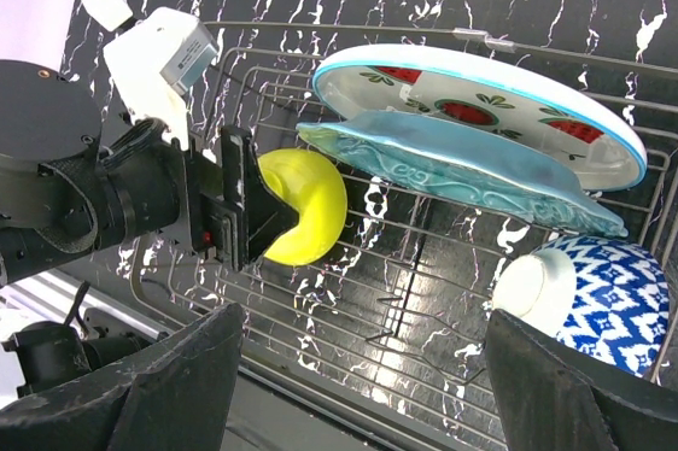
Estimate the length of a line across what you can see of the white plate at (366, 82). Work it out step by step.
Physical span ~ 17.2 cm
Edges: (324, 60), (646, 156)
Span in the image = sqrt((646 - 324)**2 + (156 - 60)**2) = 336 px
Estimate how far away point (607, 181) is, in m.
0.30
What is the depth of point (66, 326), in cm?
48.1
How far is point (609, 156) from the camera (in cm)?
26.7
